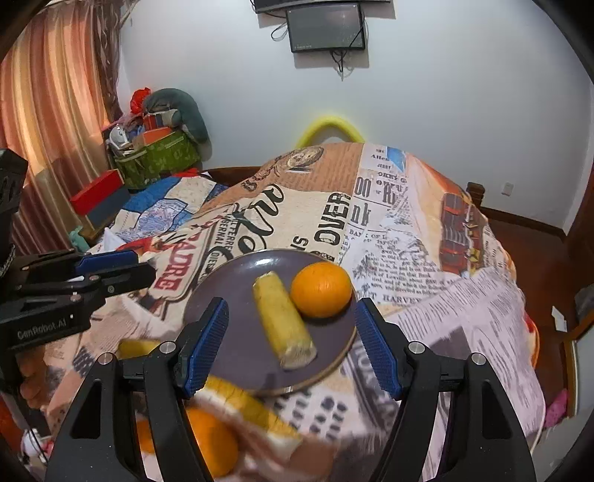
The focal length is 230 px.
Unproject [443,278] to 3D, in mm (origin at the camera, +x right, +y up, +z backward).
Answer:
(203, -43, -254)

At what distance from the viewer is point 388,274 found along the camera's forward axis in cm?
27.9

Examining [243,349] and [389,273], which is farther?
[389,273]

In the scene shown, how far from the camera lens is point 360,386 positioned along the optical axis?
0.171 metres

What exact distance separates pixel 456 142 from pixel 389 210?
3.675 ft

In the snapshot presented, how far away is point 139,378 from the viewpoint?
57 mm

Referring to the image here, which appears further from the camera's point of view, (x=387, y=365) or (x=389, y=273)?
(x=389, y=273)

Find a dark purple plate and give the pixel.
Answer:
[226, 292]

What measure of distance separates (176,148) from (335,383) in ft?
5.334

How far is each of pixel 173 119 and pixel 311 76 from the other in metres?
0.932

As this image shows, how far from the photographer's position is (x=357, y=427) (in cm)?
14.1

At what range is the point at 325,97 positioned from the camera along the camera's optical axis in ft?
3.590

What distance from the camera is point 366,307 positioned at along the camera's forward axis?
0.100 metres

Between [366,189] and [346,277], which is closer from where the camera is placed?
[346,277]

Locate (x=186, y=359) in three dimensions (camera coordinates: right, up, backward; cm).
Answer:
(-3.6, -3.9, -6.7)

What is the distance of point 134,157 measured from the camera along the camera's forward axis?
120.0 cm

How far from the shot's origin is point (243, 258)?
0.310m

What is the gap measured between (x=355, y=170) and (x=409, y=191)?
0.404ft

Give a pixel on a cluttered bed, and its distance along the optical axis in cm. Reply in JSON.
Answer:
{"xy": [156, 207], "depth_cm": 82.1}
